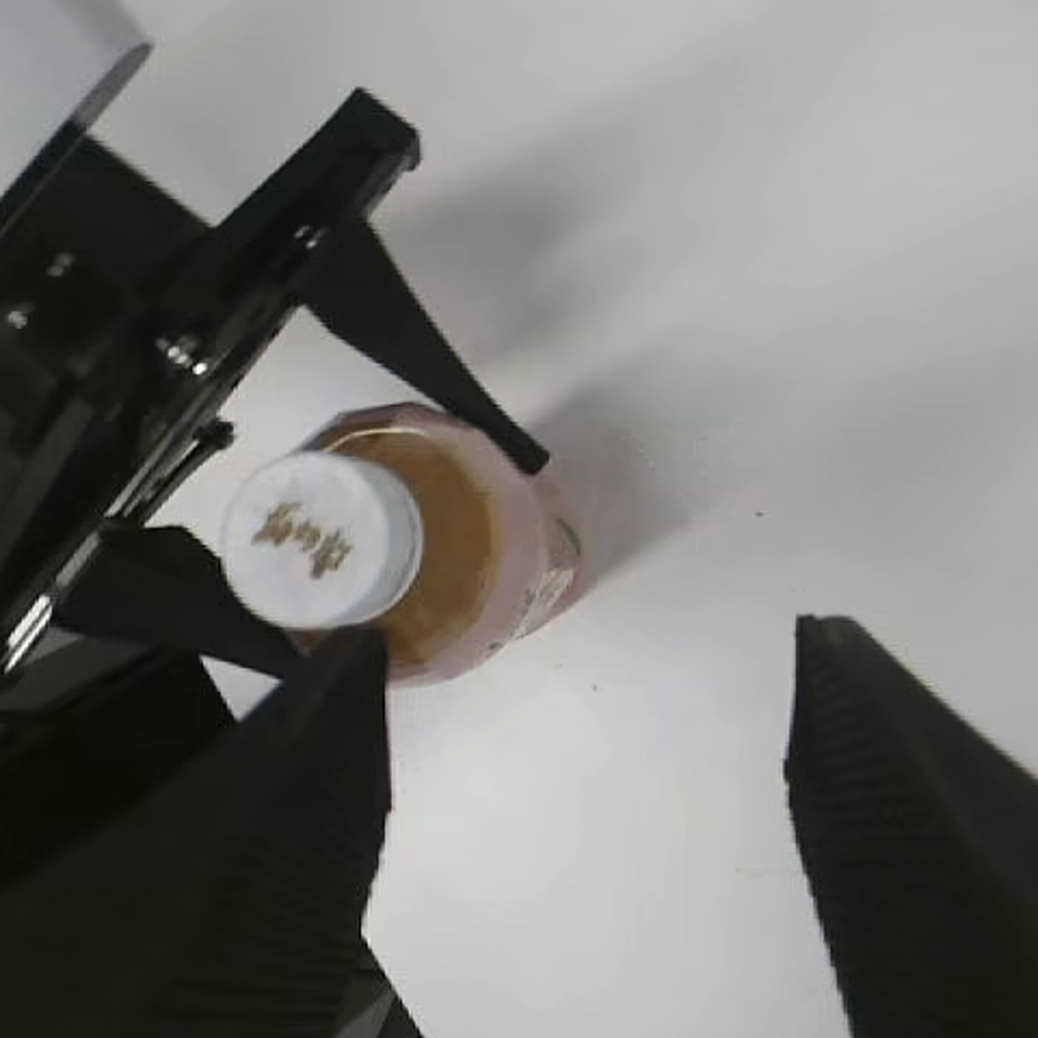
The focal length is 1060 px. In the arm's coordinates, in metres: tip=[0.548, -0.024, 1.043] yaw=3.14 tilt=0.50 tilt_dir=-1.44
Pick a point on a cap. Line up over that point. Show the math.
Cap: pixel (321, 539)
Going straight down, the gripper lands at: (632, 599)
Gap right in the picture: about -0.048 m
Gap up in the picture: about 0.020 m
Picture right, in the arm's axes = (cos(yaw), sin(yaw)) = (cos(3.14), sin(3.14)) = (-1.000, 0.002)
Picture up, in the arm's axes = (-sin(yaw), cos(yaw)) = (-0.002, -1.000)
Move = gap right * picture right + gap up * picture up = -0.048 * (-1.000, 0.002) + 0.020 * (-0.002, -1.000) = (0.048, -0.020) m
Goal = tip + move = (0.548, -0.024) + (0.048, -0.020) = (0.596, -0.044) m
Length of the move = sqrt(0.048^2 + (-0.020)^2) = 0.052 m
Lined up to begin with (within 0.02 m)? 0.052 >= 0.02, so no
